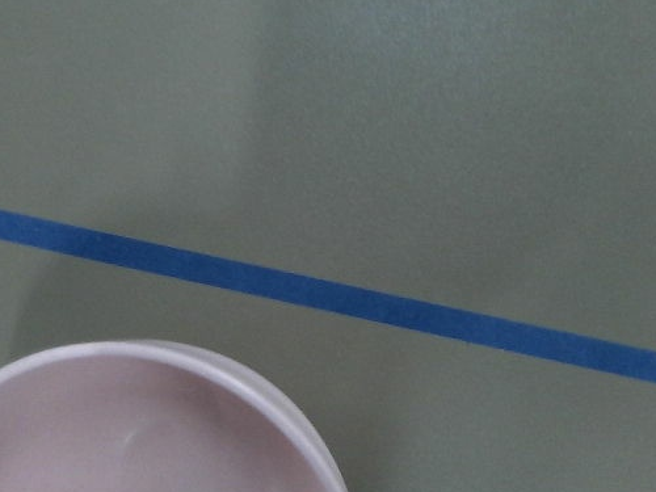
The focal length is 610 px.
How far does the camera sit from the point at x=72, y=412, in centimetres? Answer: about 18.3 cm
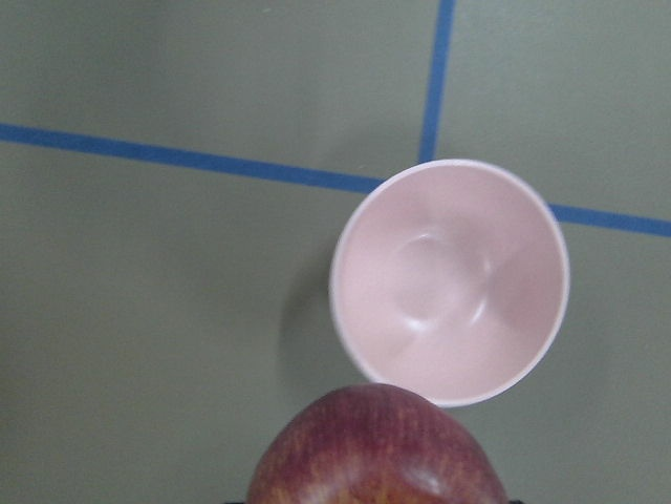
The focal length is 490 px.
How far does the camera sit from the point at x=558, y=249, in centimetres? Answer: about 26.4 cm
